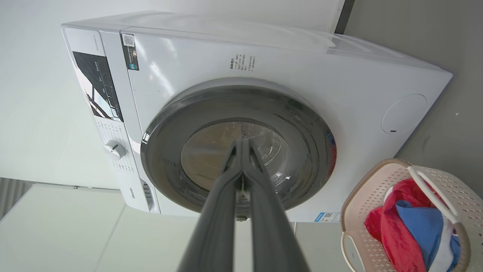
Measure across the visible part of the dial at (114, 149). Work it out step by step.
Actual size ≈ 5.3 cm
Edge pixels: (107, 142), (121, 157)
Size in pixels = √((121 − 107)² + (157 − 142)²) = 21 px
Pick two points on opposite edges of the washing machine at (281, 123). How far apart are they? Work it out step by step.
Actual size ≈ 80.1 cm
Edge pixels: (89, 106), (409, 135)
Size in pixels = √((409 − 89)² + (135 − 106)²) = 321 px
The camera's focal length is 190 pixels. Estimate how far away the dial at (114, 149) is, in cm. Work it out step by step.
Distance from the camera = focal length × actual size / size in pixels = 190 × 5.3 / 21 = 48.0 cm
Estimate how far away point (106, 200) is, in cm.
127.1
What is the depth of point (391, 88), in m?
0.40
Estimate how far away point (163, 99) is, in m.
0.40
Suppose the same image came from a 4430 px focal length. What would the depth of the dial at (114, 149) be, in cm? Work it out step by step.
Distance from the camera = focal length × actual size / size in pixels = 4430 × 5.3 / 21 = 1118.0 cm
